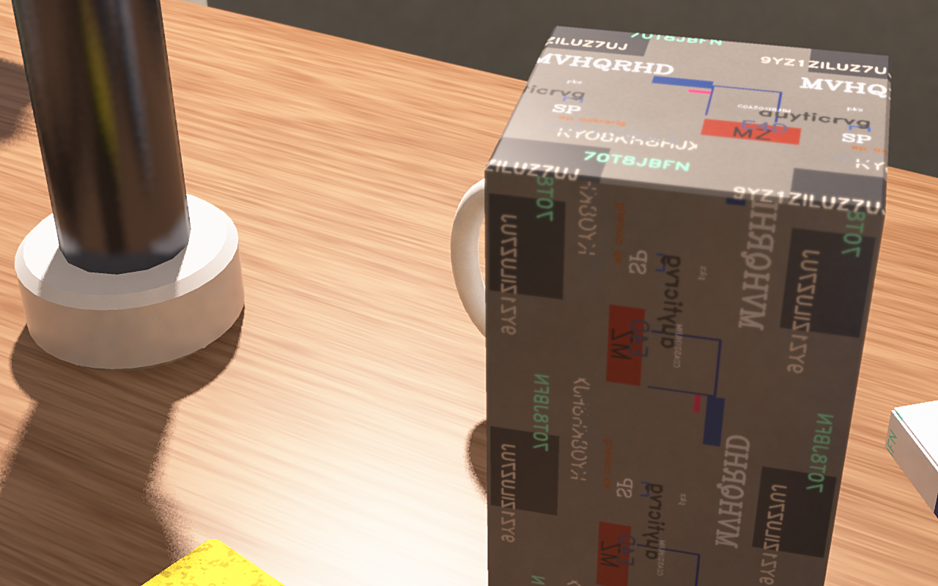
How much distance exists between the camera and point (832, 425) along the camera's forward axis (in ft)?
0.937

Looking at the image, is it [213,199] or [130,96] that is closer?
[130,96]

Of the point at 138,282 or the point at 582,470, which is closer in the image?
the point at 582,470

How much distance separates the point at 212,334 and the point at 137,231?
51mm

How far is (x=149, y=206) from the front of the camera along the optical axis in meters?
0.556

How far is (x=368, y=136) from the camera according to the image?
72.9 centimetres

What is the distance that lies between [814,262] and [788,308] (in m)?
0.011

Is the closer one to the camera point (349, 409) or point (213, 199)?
point (349, 409)

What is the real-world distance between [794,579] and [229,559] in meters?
0.200

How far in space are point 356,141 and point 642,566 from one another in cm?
43.7

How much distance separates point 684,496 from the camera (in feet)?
0.998

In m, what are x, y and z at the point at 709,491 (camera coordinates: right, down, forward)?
(0.048, 0.040, 0.302)

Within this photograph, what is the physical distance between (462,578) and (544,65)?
0.222 m

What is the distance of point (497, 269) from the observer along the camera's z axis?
0.285 meters

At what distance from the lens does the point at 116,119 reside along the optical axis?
0.532m

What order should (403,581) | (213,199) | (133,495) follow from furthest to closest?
(213,199)
(133,495)
(403,581)

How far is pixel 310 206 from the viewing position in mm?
675

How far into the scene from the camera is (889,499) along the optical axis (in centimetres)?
50.8

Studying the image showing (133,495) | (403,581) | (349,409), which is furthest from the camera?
(349,409)

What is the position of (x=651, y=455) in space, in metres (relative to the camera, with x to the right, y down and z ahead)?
(0.036, 0.032, 0.300)

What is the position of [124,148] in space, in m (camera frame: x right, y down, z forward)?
(-0.123, -0.052, 0.539)

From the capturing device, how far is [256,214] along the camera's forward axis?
66.9 cm

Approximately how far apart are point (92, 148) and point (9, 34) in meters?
0.334
